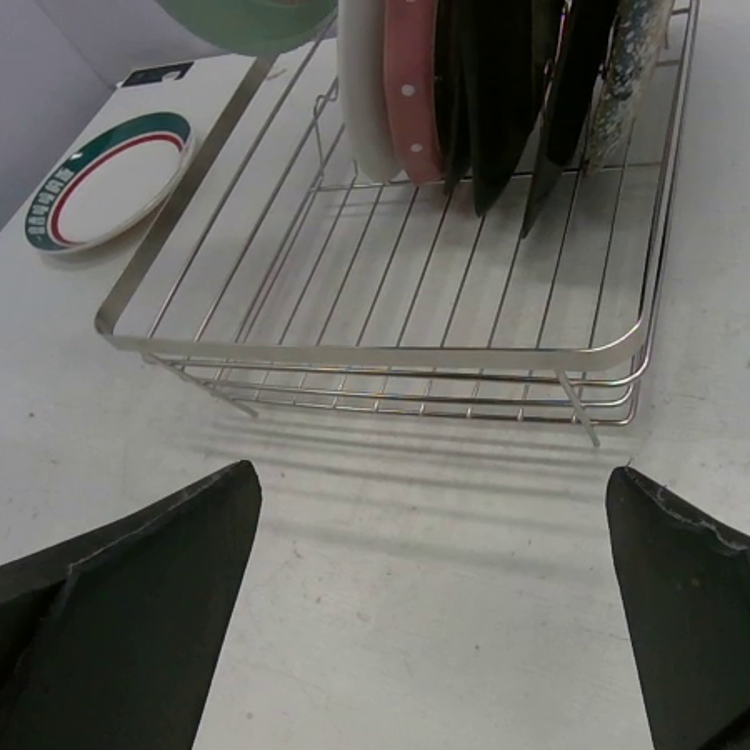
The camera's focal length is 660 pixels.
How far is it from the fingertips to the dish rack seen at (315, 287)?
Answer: 376 mm
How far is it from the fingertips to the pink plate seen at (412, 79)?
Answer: 300 mm
